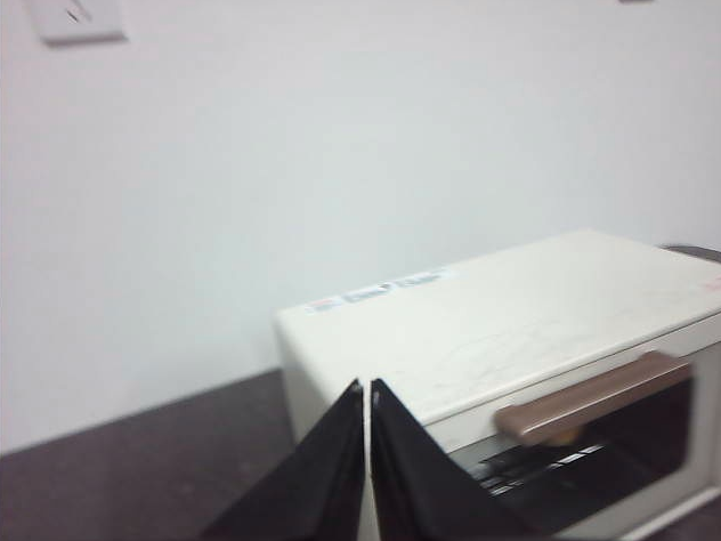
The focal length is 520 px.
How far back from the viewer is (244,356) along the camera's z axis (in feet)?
2.595

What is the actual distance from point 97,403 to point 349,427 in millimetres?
742

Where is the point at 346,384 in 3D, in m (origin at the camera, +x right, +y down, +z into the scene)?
(-0.009, 0.073, 0.331)

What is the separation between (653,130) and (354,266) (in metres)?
0.611

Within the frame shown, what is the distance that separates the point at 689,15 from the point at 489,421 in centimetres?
93.8

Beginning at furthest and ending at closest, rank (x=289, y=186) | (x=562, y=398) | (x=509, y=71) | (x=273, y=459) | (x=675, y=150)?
(x=675, y=150) > (x=509, y=71) > (x=289, y=186) > (x=273, y=459) > (x=562, y=398)

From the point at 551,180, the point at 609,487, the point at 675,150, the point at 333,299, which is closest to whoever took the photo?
the point at 609,487

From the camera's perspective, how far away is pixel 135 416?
0.741m

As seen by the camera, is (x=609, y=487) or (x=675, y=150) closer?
(x=609, y=487)

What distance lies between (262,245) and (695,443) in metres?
0.555

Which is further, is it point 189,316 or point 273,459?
point 189,316

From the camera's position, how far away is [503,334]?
364 mm

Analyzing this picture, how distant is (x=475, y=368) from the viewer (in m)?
0.329

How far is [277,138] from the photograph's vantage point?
0.707m

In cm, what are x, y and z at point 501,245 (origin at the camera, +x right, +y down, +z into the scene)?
(24.5, -4.3, 89.6)

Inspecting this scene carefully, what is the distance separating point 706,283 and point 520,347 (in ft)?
0.587

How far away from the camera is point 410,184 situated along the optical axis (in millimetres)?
798

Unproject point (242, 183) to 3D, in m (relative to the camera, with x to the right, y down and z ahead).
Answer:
(-0.160, -0.119, 0.707)

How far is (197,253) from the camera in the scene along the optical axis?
71.6 centimetres

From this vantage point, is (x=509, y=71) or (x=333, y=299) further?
(x=509, y=71)

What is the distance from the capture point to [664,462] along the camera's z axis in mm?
401

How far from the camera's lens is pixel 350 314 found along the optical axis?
0.434 meters

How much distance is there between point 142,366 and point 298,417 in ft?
1.194
